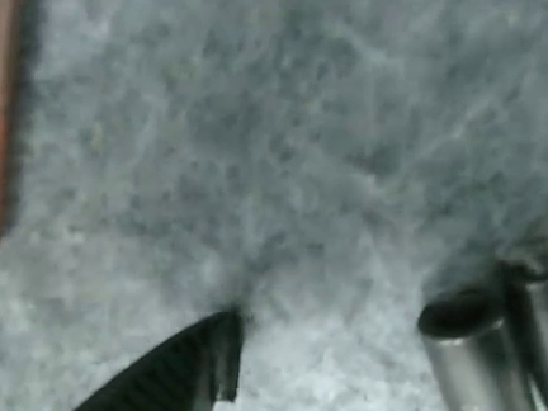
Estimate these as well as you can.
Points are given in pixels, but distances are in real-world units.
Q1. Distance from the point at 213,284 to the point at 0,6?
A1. Looks like 6.0 cm.

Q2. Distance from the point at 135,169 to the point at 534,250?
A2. Looks like 8.0 cm.

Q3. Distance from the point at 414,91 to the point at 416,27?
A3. Looks like 1.1 cm.

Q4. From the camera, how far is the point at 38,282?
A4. Roughly 11.0 cm.

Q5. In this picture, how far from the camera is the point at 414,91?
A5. I'd estimate 10.5 cm.

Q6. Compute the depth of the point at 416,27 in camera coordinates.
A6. Estimated at 10.2 cm.

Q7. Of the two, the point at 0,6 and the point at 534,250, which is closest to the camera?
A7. Should be the point at 0,6.

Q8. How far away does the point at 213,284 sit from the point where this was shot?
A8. Close to 11.2 cm.

